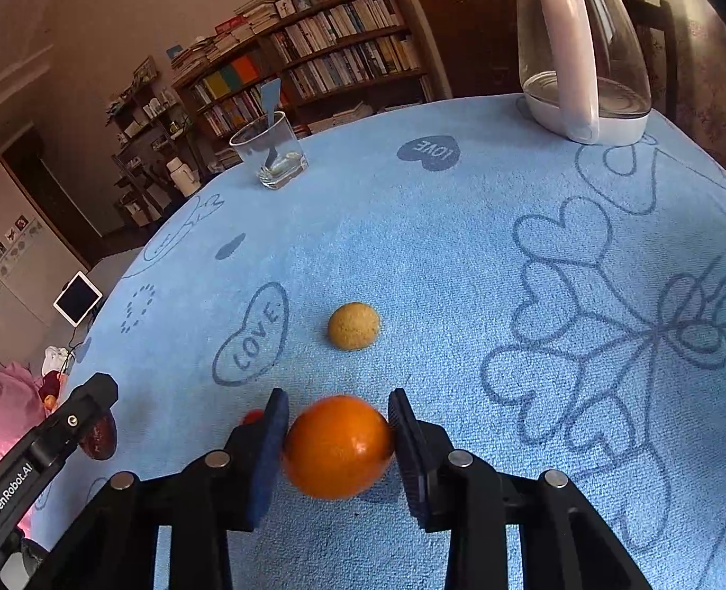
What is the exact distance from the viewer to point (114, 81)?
1802mm

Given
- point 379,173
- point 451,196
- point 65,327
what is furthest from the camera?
point 65,327

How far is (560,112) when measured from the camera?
0.717 feet

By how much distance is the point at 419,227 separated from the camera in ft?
0.736

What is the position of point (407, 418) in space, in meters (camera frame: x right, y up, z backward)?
(0.014, -0.038, -0.095)

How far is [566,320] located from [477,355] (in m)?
0.052

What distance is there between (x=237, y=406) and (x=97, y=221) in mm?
5252

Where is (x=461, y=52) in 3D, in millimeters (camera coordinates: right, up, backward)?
(561, 1324, -1348)

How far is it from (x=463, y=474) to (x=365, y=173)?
0.288 meters

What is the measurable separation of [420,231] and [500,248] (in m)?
0.058

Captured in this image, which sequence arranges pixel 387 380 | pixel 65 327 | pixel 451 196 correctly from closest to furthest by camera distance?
pixel 387 380, pixel 451 196, pixel 65 327

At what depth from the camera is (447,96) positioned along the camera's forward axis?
5.119 feet

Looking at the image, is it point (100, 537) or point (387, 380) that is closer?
point (100, 537)

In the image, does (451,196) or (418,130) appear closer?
(451,196)

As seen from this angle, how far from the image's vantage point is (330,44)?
4.506 feet

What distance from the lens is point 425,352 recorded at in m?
0.164

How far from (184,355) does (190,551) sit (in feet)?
0.700

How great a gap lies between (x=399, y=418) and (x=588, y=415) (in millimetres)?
92

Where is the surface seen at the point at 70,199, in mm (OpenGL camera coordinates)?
(-4339, 1569, -3245)

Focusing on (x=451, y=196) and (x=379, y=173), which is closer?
(x=451, y=196)

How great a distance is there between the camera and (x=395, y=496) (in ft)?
0.400

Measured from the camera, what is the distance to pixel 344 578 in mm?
100

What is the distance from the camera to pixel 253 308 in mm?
230
